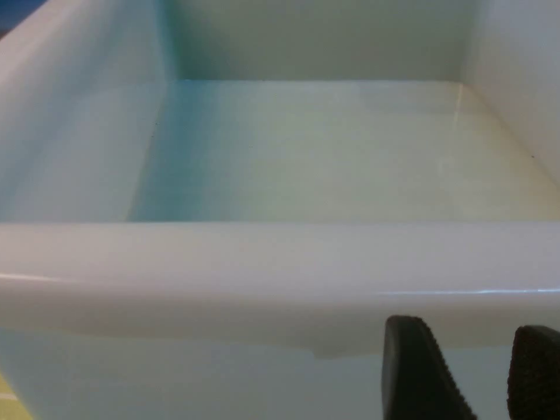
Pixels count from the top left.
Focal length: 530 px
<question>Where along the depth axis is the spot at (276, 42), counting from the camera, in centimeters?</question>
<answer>54.1 centimeters</answer>
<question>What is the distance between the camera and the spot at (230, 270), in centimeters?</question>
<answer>12.6 centimeters</answer>
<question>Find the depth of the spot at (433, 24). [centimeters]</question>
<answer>52.9 centimeters</answer>
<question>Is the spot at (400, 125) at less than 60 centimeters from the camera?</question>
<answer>yes</answer>
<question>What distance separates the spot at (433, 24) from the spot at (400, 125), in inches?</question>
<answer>4.5 inches</answer>
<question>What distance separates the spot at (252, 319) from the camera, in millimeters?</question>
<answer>124 millimeters</answer>
